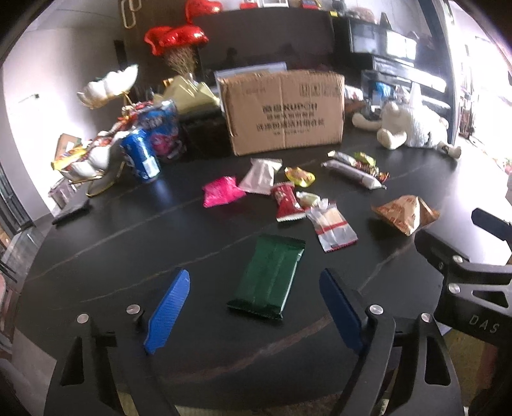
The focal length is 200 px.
**Could you estimate how far the blue can at (139, 155) is from the camera?
[a] 32.4 centimeters
[b] 15.6 centimeters
[c] 67.5 centimeters**
a

**If you stretched a string from the orange-brown wrapper at (408, 212) straight to the blue can at (139, 155), how long would it be?
[a] 74.6 centimeters
[b] 44.2 centimeters
[c] 26.2 centimeters**
b

**Does the green packet measure wider than 11 centimeters across?
[a] No
[b] Yes**
a

**How far from the camera would you say the orange-brown wrapper is?
[a] 17.3 centimeters
[b] 8.5 centimeters**
a

